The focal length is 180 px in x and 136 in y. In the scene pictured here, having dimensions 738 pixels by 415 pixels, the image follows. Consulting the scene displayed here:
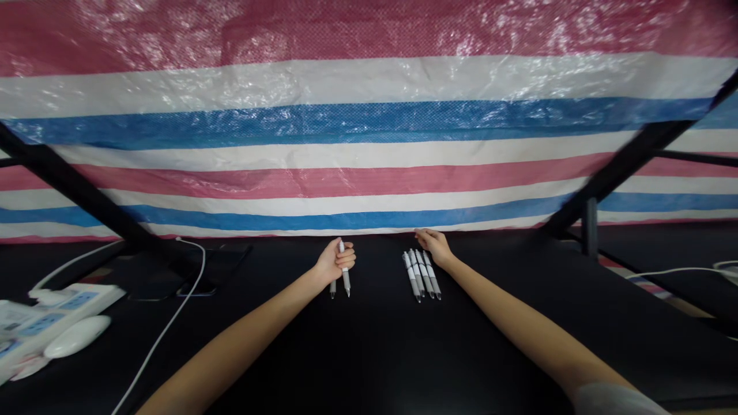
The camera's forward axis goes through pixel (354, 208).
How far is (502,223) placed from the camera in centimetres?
49.0

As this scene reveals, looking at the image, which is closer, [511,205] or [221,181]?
[221,181]

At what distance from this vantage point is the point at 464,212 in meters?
0.424

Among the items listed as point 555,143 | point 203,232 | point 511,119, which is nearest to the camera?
point 511,119

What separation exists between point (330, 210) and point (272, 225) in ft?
0.490

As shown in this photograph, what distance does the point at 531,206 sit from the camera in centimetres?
45.6

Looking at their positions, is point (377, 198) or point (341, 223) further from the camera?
point (341, 223)

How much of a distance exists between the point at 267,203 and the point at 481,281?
0.444m

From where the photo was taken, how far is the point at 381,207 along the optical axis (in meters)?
0.390

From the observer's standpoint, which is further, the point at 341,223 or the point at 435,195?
the point at 341,223

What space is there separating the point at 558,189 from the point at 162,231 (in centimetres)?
102.7

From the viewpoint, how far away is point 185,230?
0.481 m

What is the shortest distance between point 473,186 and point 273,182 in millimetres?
398

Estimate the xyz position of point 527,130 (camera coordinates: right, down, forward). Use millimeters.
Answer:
(274, -164, 288)

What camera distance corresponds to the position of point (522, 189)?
40.3 cm

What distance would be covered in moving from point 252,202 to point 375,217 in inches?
10.22

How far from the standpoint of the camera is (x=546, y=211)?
19.12 inches

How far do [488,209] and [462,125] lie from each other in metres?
0.282

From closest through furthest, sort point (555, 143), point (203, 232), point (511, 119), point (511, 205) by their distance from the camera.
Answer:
1. point (511, 119)
2. point (555, 143)
3. point (511, 205)
4. point (203, 232)

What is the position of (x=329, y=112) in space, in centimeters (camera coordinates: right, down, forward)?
(-3.4, -17.7, 25.5)

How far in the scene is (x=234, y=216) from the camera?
1.345ft

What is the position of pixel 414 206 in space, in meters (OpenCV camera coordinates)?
(0.131, -0.005, 0.395)

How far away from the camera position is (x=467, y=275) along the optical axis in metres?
0.341
